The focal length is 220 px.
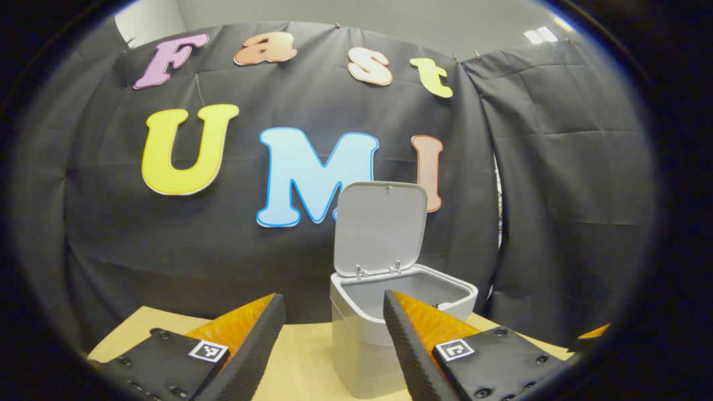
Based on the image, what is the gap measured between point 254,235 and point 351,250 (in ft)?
1.031

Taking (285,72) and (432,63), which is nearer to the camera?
(285,72)

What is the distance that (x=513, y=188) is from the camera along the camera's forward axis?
0.751 m

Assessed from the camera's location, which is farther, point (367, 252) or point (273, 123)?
point (273, 123)

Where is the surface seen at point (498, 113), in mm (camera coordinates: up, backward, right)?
(480, -806, 711)

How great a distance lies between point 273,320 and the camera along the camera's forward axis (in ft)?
0.353

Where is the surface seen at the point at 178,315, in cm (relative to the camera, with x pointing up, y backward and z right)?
(-45.2, -44.1, -59.1)

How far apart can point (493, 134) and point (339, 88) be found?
0.732 meters

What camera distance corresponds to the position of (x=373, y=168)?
70.6cm

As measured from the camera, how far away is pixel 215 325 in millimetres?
77

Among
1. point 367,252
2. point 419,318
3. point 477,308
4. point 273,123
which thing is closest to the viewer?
point 419,318

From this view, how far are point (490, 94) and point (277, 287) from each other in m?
1.322

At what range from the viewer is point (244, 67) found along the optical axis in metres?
0.532

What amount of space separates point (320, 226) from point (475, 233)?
0.636 m

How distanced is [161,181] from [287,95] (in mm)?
506

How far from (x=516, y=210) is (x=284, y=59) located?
1.129 m

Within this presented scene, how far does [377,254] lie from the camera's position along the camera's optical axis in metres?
0.433

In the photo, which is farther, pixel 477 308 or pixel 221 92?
pixel 477 308

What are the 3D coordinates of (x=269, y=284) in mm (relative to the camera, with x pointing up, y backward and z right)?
(-287, -563, -254)

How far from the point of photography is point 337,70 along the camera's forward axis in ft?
2.170

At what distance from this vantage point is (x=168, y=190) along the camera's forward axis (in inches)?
17.77

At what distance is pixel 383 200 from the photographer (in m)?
0.429

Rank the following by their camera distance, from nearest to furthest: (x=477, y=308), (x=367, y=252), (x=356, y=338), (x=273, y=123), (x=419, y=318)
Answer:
(x=419, y=318) → (x=356, y=338) → (x=367, y=252) → (x=273, y=123) → (x=477, y=308)
